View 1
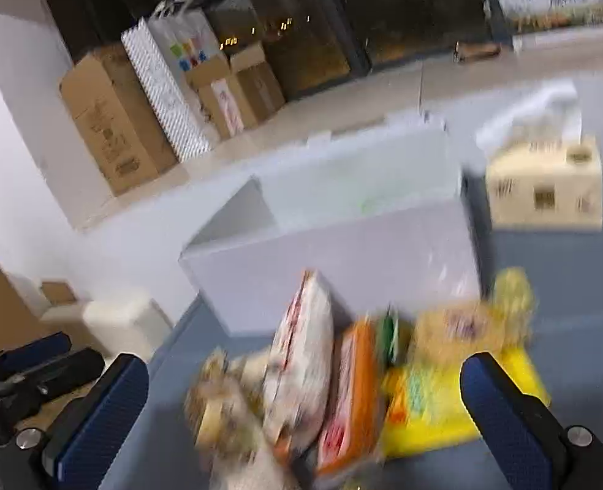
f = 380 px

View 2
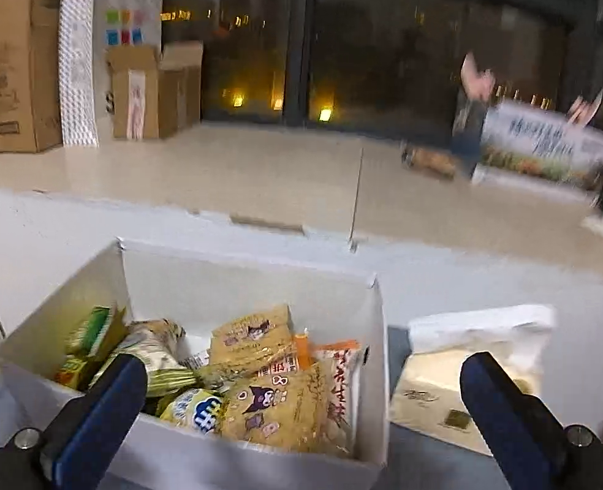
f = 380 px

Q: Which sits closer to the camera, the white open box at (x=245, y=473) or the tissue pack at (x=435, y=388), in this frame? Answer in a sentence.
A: The white open box at (x=245, y=473) and the tissue pack at (x=435, y=388) differ in depth, and the closer of them is the white open box.
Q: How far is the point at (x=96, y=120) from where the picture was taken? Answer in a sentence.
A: The camera sees the point at (x=96, y=120) at a depth of 690 millimeters.
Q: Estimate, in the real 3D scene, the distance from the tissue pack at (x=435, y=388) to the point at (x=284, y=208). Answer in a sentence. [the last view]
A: The point at (x=284, y=208) lies at a distance from the tissue pack at (x=435, y=388) of about 280 millimeters.
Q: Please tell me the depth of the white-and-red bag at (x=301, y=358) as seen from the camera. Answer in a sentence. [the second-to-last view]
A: Measured from the camera, the white-and-red bag at (x=301, y=358) is 270 millimeters away.
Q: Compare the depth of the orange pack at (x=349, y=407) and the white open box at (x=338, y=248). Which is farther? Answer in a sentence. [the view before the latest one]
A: For the orange pack at (x=349, y=407) versus the white open box at (x=338, y=248), the deeper object is the white open box.
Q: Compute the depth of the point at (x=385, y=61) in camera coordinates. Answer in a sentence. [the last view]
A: From the lens, the point at (x=385, y=61) is about 816 millimeters away.
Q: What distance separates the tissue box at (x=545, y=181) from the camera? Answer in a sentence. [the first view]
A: The scene depth at the tissue box at (x=545, y=181) is 319 millimeters.
